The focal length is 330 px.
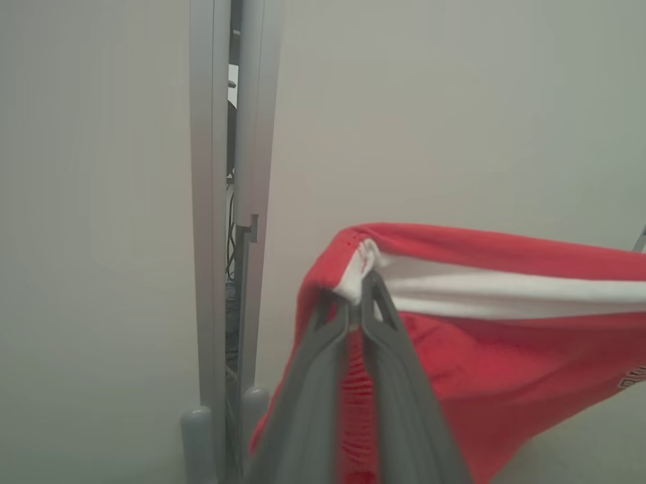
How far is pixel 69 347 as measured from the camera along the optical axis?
0.332 meters

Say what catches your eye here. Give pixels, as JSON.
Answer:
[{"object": "white band", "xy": [569, 295]}, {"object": "grey post", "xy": [209, 202]}, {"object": "garment", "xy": [535, 362]}]

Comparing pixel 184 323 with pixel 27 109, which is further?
pixel 184 323

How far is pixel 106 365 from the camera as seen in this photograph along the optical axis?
0.354 meters

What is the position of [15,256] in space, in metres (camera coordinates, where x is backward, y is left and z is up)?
(-0.289, 0.252, -0.012)

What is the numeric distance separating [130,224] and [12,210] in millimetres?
82

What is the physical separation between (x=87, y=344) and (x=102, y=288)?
62mm

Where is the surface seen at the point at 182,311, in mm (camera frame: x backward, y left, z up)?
(-380, 154, -77)

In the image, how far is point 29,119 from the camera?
26.1cm

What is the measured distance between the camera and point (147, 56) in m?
0.283

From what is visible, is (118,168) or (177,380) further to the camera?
(177,380)

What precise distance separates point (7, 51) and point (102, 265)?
0.568 feet

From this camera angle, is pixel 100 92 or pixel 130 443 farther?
pixel 130 443

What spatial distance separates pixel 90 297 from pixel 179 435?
8.73 inches

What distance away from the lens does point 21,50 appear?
0.244 metres

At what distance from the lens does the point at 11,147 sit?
0.862 feet

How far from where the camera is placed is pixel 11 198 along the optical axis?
274 millimetres

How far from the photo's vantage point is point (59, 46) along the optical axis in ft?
0.825
